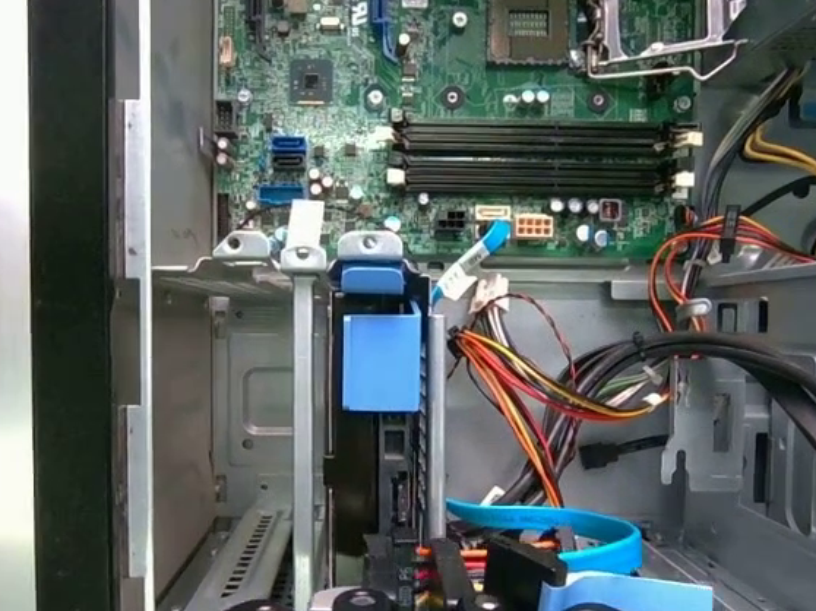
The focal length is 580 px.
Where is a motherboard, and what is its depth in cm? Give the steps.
Pixel: (436, 110)
Opposite edges: (215, 121), (689, 121)
Span in the image = 689 - 215 = 474 px
Physical span ≈ 24.4 cm
Distance = focal length × physical span / span in the image = 580 × 24.4 / 474 = 29.9 cm
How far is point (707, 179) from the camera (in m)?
0.294
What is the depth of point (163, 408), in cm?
22.8
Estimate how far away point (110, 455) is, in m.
0.142
